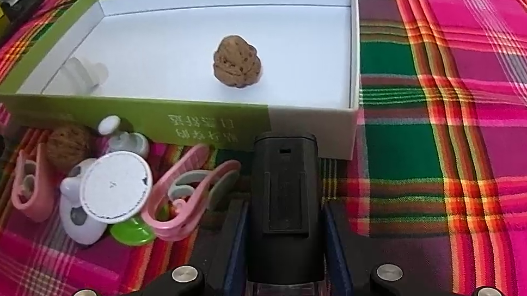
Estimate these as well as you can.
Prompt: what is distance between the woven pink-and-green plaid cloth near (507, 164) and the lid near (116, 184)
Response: 187 mm

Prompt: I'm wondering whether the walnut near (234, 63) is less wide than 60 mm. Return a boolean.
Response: True

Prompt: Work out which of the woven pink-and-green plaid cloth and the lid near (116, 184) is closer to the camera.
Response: The lid

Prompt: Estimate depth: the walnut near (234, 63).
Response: 182 mm

